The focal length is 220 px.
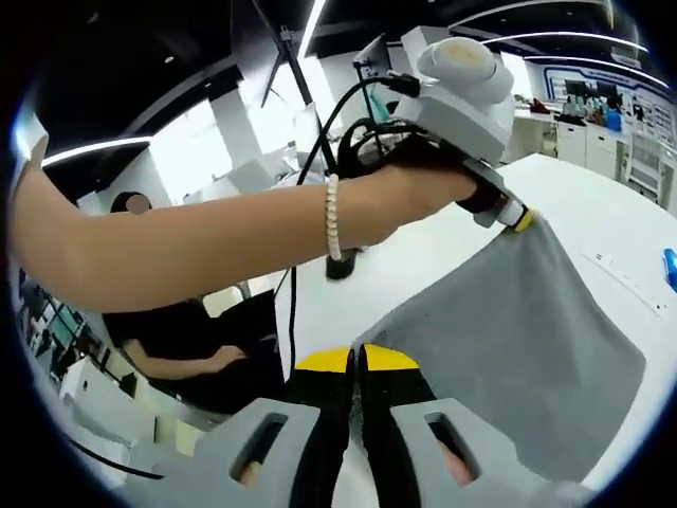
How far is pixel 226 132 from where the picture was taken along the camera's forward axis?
356.1cm

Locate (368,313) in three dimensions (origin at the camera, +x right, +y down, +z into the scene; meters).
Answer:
(0.029, 0.110, 0.356)

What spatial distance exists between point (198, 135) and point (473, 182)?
4.949m

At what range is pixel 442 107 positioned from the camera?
0.099 metres

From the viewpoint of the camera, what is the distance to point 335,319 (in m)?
0.368

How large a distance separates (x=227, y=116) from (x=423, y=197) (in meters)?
4.884

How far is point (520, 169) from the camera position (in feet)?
2.027

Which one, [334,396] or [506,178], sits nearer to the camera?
[334,396]

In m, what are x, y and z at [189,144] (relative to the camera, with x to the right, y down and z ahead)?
(-3.226, -2.051, 3.282)

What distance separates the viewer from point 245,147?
3.824 m

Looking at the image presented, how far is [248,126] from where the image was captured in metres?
3.673

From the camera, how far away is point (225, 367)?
1.678ft

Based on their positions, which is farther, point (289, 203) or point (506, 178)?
point (506, 178)

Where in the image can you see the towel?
(529, 349)

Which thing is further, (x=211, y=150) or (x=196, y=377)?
(x=211, y=150)

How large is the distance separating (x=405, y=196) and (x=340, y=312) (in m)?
0.294

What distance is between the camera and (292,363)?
1.015ft

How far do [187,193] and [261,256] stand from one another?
16.085ft
